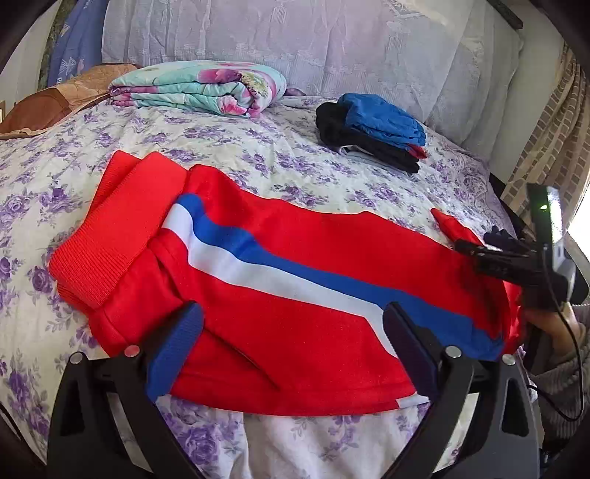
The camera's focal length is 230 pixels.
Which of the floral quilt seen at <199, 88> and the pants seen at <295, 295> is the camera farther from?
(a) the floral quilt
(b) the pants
a
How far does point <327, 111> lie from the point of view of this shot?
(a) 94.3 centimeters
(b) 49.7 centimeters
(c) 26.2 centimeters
b
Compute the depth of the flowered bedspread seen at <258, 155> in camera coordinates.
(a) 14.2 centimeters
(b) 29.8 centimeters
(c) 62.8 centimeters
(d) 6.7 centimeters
b
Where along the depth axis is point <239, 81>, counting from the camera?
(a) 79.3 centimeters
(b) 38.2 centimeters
b
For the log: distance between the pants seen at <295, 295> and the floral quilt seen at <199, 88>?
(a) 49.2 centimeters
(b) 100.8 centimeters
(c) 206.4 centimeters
a
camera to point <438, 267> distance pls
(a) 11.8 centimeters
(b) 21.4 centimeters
b
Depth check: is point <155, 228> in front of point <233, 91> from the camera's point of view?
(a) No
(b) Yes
b
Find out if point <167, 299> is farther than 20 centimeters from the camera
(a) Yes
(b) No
b
